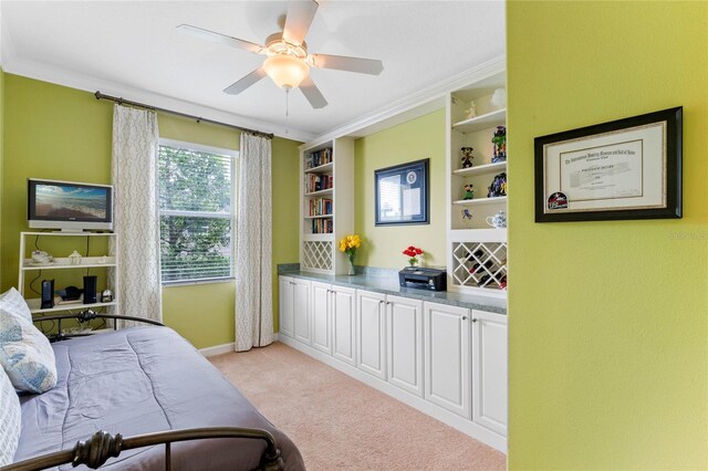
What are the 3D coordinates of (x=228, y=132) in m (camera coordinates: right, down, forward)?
(-1.49, -1.23, 3.90)

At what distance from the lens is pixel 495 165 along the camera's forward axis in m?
2.52

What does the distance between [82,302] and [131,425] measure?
205cm

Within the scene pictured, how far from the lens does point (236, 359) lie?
365cm

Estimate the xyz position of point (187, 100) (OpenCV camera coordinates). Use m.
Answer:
(-1.73, -1.41, 3.41)

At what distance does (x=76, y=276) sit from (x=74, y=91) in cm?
167

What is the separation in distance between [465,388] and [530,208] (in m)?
1.69

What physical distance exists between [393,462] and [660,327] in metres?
1.71

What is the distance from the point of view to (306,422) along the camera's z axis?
7.93 feet

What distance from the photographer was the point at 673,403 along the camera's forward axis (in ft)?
2.61

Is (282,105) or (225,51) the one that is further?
(282,105)

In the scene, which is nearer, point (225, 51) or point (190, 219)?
point (225, 51)

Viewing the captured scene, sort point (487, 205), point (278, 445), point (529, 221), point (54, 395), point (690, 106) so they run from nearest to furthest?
1. point (690, 106)
2. point (529, 221)
3. point (278, 445)
4. point (54, 395)
5. point (487, 205)

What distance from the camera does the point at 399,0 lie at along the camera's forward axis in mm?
1936

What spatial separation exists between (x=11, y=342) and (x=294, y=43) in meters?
2.08

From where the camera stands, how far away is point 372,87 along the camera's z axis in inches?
120

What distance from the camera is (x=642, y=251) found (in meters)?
0.85

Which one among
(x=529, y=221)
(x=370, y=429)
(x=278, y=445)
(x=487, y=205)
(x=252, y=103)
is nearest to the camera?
(x=529, y=221)

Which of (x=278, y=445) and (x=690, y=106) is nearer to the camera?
(x=690, y=106)

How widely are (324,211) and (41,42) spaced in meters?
2.88

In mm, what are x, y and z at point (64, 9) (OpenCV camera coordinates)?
(-1796, -1404, 2041)

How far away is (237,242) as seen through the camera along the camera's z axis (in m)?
3.91

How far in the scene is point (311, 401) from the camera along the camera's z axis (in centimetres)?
272
